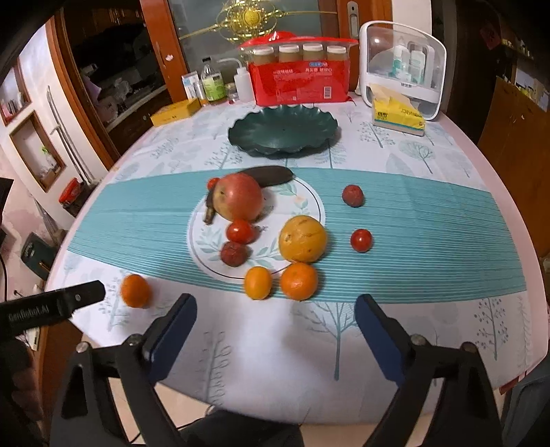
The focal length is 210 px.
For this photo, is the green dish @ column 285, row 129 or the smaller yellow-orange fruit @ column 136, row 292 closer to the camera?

the smaller yellow-orange fruit

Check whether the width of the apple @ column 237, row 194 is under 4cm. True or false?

false

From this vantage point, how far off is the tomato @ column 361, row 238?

~23.4cm

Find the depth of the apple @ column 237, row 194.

~25.6cm

